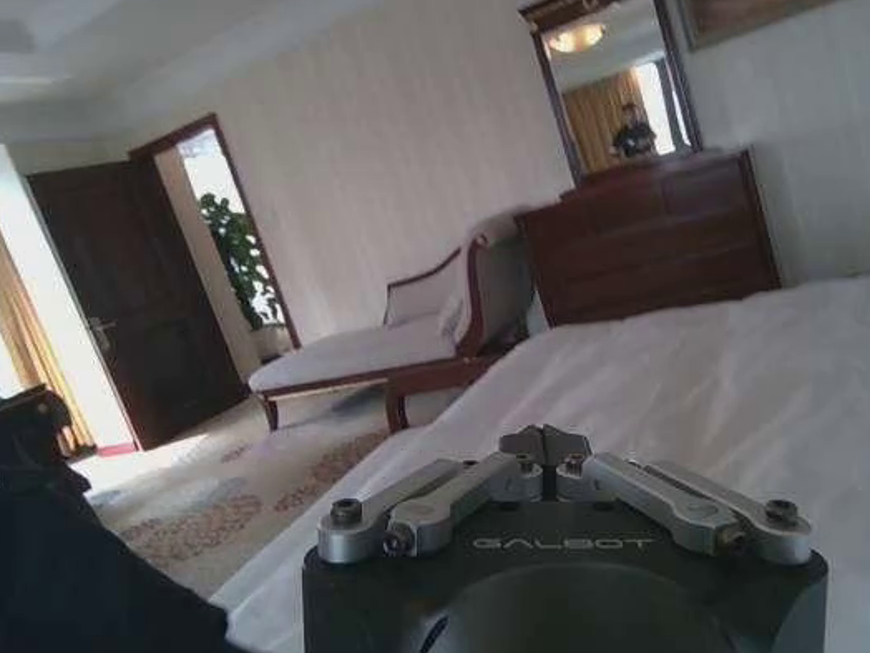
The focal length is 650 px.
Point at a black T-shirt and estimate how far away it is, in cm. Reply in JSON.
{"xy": [636, 140], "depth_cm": 336.8}
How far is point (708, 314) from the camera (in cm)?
149.5
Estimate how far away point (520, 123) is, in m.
3.59
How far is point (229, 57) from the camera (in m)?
4.15
